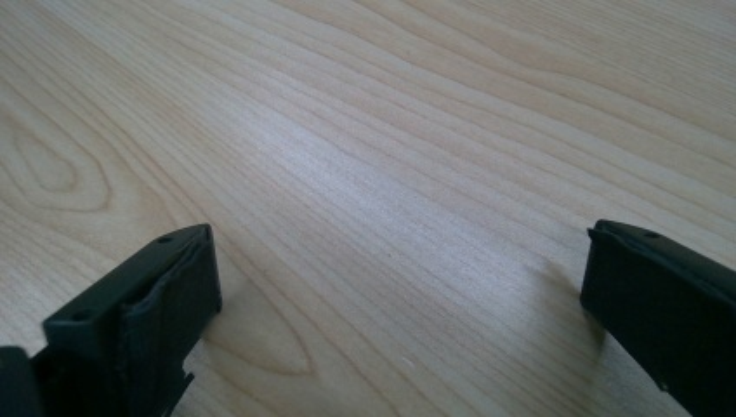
Give the depth of pixel 606,164 relative to the camera. A rough figure will do. Tell me briefly.
Answer:
Measured from the camera, pixel 606,164 is 12 centimeters away.
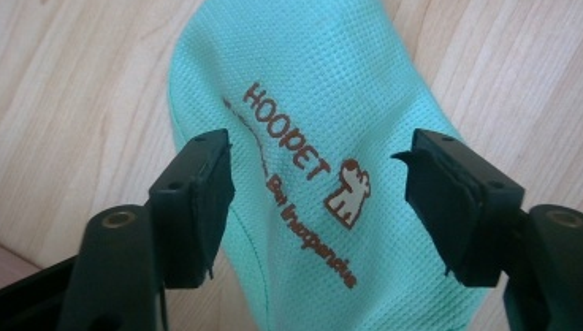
Give the depth of pixel 387,265 relative to the camera. A rough figure will do. Tell me briefly.
Answer:
Measured from the camera, pixel 387,265 is 14 centimeters away.
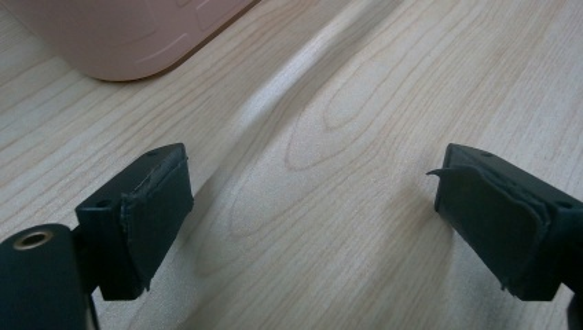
Give the depth of pixel 182,189 relative to the camera. A rough figure will do. Tell me briefly.
Answer:
Measured from the camera, pixel 182,189 is 9 centimeters away.
